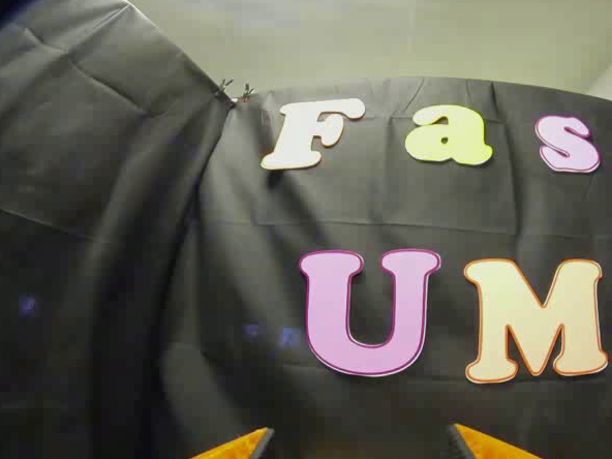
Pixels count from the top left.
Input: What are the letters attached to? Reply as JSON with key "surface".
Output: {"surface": "black fabric-like sheet"}
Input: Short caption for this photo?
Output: Colourful letters on a black backdrop
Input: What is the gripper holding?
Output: Nothing visible
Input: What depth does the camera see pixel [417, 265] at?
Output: around 67.1 cm
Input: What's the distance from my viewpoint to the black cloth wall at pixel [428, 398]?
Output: around 55.5 cm
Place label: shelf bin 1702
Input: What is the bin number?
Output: 1702
